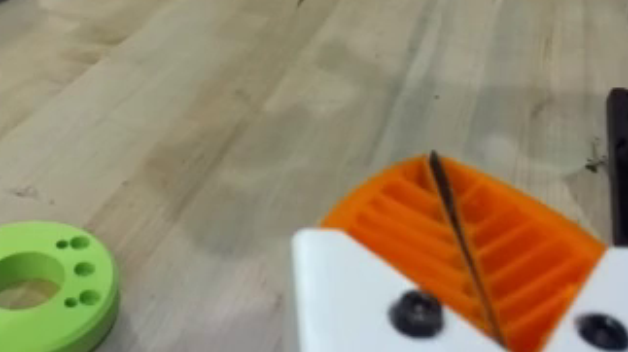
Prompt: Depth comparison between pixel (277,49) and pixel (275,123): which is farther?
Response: pixel (277,49)

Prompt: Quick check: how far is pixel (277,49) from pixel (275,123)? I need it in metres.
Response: 0.11

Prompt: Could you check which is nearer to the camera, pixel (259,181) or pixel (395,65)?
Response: pixel (259,181)

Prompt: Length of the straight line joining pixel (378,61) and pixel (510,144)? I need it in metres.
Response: 0.13

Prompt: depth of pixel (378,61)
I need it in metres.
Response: 0.59

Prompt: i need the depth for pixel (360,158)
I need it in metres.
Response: 0.48

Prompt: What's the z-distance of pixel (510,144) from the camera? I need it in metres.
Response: 0.52

